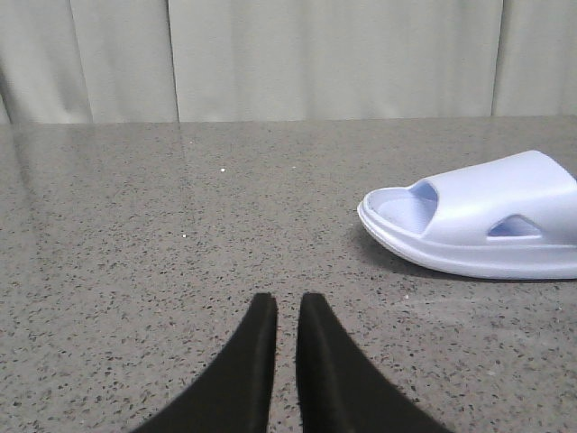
Q: How far is the slipper at 487,216 laterally from where the fingertips are? Round it. Spell it out.
A: twelve centimetres to the right
Q: How far forward of the tool tip is the slipper at 487,216, along the tool axis? Round it. Spell it out.
A: fourteen centimetres
